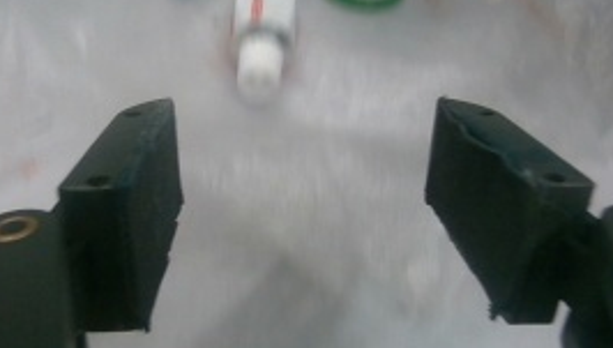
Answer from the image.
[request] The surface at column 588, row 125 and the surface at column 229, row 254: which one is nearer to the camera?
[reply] The surface at column 229, row 254.
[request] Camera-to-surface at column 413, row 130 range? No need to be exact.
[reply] About 173 millimetres.
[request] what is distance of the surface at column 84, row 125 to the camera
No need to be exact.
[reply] About 152 millimetres.
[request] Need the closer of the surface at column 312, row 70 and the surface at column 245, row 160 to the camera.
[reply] The surface at column 245, row 160.
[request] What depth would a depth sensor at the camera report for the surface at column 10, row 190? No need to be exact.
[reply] About 138 millimetres.
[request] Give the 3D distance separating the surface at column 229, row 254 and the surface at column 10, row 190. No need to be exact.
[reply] About 66 millimetres.
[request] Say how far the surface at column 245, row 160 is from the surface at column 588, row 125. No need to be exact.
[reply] About 125 millimetres.
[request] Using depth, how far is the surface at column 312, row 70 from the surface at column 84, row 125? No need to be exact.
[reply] About 80 millimetres.
